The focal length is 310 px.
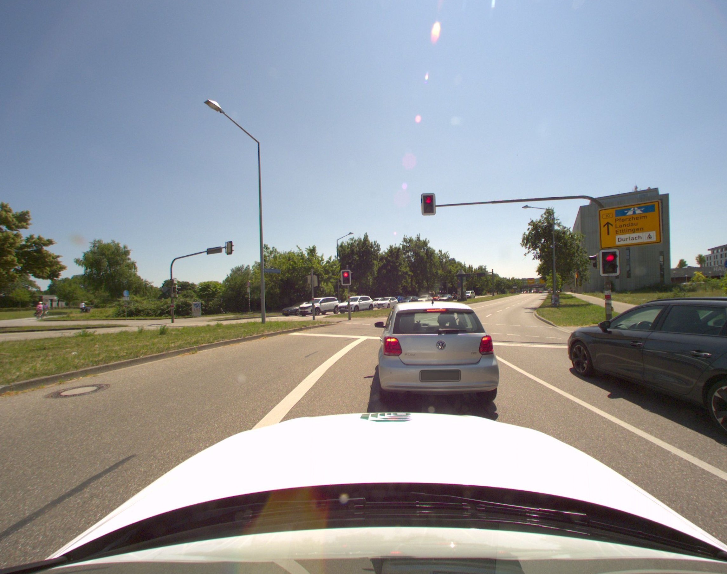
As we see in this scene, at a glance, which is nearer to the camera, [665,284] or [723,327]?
[723,327]

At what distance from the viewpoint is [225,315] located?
3387 cm

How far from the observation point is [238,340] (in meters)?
11.0

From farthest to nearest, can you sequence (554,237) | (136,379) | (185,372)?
(554,237) > (185,372) > (136,379)

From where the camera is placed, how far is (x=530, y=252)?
35308mm

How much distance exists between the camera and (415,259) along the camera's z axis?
59.4 metres

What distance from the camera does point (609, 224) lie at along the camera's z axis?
1093cm

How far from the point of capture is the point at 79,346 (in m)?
9.66

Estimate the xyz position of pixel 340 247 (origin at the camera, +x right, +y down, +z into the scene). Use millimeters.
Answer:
(-3554, -5912, 47972)

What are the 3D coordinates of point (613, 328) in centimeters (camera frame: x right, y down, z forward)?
(400, 65, 467)

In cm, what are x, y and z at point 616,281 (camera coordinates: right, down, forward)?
(6467, -135, 7506)

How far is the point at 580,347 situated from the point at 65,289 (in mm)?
113554

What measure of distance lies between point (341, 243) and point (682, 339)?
42.6 meters

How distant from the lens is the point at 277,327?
13803 millimetres

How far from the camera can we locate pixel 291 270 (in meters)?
39.8

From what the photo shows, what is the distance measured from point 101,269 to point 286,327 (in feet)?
162

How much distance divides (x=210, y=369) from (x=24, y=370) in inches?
136

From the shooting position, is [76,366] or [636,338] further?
[76,366]

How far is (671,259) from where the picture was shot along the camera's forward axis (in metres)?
69.4

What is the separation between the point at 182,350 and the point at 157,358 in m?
0.82

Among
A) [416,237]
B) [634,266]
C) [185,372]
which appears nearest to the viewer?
[185,372]

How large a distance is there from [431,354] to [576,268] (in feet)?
109

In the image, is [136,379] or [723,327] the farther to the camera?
[136,379]
